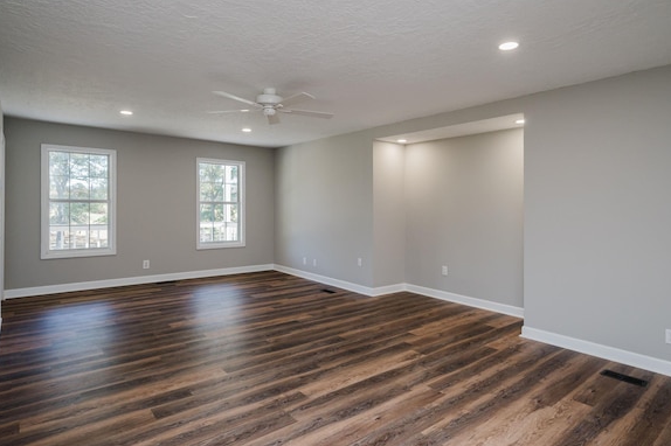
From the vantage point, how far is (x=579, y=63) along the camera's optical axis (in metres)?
3.24

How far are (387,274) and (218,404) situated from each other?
12.7 ft

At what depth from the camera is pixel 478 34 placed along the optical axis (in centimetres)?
276

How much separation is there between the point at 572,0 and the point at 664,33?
0.93 m

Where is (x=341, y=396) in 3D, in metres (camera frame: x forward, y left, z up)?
(2.88, -0.05, -1.24)

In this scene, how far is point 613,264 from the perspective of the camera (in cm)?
355

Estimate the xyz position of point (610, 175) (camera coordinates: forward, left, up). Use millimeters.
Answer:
(3547, -2451, 420)

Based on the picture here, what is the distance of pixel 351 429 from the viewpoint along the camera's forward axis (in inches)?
96.2

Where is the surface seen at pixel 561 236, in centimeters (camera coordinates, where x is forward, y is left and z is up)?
(390, -221, -13)

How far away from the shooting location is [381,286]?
6192mm

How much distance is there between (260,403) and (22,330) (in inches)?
127

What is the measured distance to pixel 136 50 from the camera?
3176 millimetres

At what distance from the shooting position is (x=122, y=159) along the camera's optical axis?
676 centimetres

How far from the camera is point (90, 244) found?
6.61m

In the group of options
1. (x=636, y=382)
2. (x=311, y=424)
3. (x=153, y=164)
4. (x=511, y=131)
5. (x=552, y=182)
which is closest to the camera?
(x=311, y=424)

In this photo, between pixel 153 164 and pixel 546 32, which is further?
pixel 153 164

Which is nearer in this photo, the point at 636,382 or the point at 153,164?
the point at 636,382

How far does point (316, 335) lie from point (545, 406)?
88.7 inches

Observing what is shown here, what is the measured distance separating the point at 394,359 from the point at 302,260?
433 cm

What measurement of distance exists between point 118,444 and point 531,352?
3.36 metres

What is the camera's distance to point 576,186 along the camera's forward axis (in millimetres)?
3769

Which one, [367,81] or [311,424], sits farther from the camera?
[367,81]

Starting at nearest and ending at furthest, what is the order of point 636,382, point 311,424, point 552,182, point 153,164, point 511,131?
1. point 311,424
2. point 636,382
3. point 552,182
4. point 511,131
5. point 153,164
